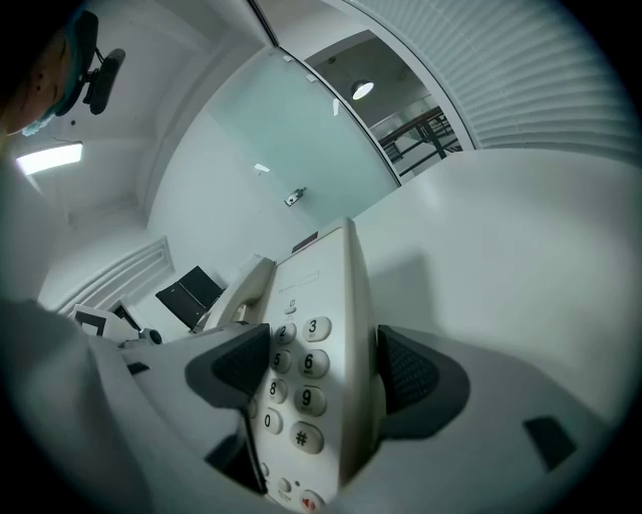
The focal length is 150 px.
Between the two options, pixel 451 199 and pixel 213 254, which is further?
pixel 213 254

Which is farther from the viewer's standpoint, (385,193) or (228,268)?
(228,268)

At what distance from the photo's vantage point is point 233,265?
5.525 ft

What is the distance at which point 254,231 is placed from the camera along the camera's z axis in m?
1.46

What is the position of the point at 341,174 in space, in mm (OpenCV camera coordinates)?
(159, -638, 1142)

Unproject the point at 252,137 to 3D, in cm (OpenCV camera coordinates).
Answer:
(-60.5, -100.4, 105.6)

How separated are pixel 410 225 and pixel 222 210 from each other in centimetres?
170.7

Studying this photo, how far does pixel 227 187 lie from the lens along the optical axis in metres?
1.28

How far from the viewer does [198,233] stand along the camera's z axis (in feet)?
5.05

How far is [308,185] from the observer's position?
1.21 meters

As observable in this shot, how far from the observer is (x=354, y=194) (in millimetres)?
1201

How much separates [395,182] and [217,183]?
1674mm

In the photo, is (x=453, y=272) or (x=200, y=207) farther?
(x=200, y=207)

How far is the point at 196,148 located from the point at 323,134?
1327mm

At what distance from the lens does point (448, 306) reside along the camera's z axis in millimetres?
108

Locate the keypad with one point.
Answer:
(296,376)

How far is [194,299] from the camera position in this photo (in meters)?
1.32

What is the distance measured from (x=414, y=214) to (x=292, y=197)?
1129 mm
